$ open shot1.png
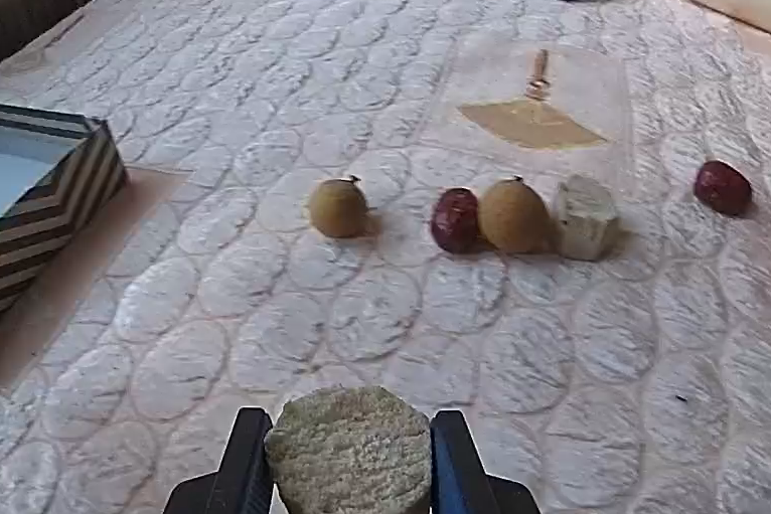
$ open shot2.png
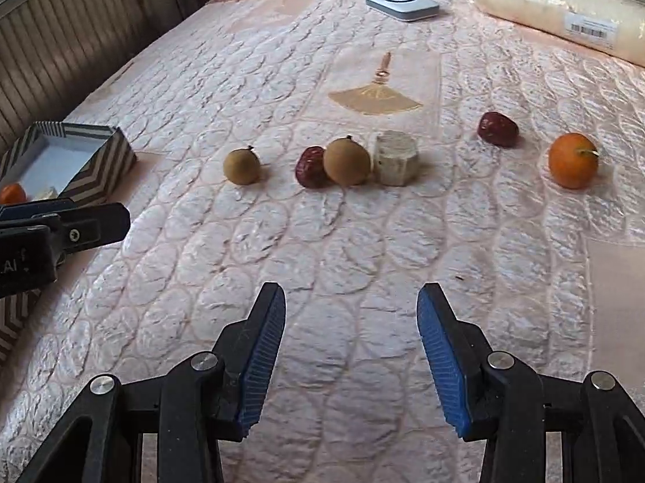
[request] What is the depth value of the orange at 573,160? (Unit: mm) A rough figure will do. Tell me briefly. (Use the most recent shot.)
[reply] It's roughly 169 millimetres from the lens.
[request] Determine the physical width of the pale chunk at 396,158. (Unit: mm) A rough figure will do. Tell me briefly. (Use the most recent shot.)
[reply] Roughly 27 millimetres.
